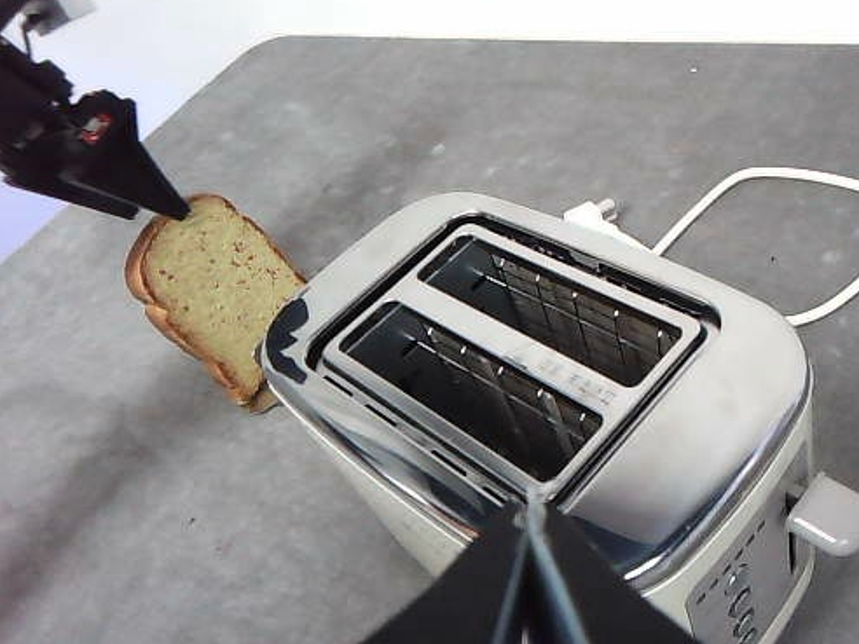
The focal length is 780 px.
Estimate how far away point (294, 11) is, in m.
1.056
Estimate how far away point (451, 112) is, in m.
0.845
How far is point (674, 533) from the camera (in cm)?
27.0
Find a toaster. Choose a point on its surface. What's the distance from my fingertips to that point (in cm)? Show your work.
Where the fingertips would meet: pixel (542, 513), depth: about 13.4 cm
Toaster: pixel (547, 384), depth: about 32.2 cm
Ahead = object depth - fingertip depth = 32.2 - 13.4 = 18.8 cm
Right of the fingertips: about 0.2 cm
Down from the fingertips: about -1.7 cm
Distance = sqrt(ahead^2 + right^2 + down^2) = sqrt(18.8^2 + 0.2^2 + (-1.7)^2) = 18.9 cm
